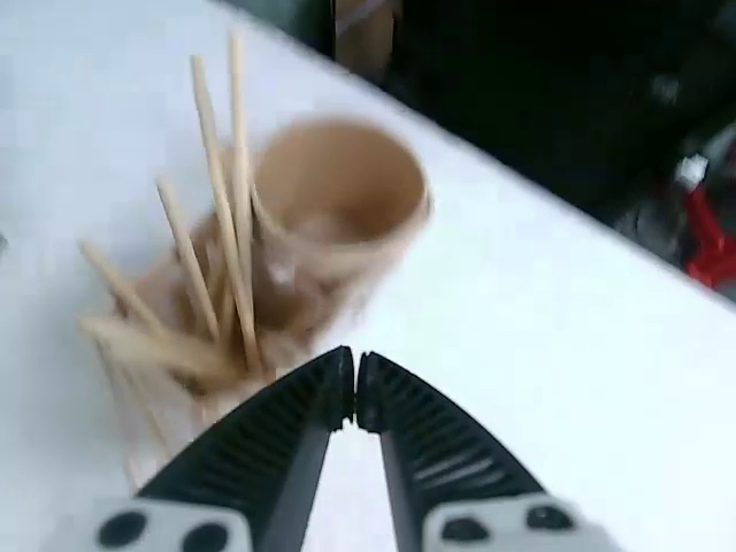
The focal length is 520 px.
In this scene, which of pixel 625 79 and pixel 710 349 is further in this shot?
pixel 625 79

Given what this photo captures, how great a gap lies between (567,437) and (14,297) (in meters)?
0.393

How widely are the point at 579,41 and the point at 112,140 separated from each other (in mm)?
538

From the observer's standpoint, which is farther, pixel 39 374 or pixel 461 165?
pixel 461 165

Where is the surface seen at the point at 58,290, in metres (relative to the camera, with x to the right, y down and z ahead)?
(-0.217, 0.009, 0.350)

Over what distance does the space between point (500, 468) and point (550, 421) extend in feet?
1.038

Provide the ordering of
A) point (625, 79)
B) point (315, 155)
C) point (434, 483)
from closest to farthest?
1. point (434, 483)
2. point (315, 155)
3. point (625, 79)

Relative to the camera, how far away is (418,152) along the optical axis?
45.8 cm

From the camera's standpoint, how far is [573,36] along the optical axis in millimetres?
634

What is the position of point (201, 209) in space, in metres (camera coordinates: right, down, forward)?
(-0.136, -0.051, 0.395)

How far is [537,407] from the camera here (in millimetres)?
381

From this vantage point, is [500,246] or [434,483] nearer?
[434,483]

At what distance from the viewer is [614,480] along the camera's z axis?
0.370m

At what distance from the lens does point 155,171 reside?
0.401m

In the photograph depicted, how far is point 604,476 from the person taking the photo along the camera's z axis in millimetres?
370

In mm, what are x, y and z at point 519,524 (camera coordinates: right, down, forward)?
(20, 36, 76)

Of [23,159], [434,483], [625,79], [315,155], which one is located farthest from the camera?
[625,79]

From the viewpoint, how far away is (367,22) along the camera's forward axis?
1.364 meters

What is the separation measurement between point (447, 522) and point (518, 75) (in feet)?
2.427

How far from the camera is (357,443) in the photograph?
0.345m

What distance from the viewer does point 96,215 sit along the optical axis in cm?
37.7

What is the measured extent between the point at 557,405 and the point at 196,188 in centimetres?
31.9

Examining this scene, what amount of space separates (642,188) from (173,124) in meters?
0.643
